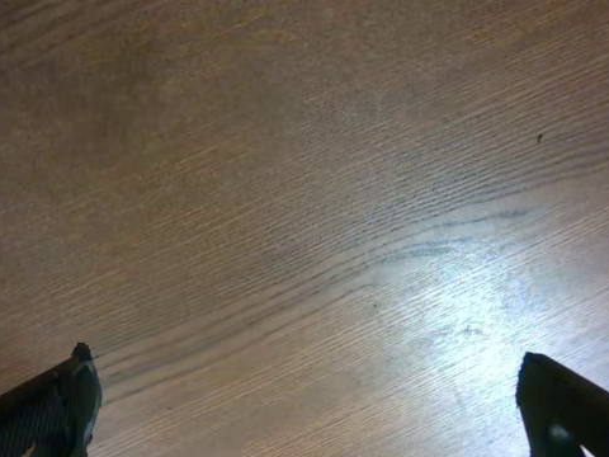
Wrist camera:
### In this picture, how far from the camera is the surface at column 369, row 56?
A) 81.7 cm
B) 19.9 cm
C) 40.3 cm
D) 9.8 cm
B

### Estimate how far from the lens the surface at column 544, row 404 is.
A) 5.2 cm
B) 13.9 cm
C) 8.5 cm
C

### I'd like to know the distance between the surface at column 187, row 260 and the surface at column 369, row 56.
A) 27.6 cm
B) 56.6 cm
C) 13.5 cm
C

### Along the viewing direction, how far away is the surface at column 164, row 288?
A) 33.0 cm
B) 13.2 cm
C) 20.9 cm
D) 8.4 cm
C

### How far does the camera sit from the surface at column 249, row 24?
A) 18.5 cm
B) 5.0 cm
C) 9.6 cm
A

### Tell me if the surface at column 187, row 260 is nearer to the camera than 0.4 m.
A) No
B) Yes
B

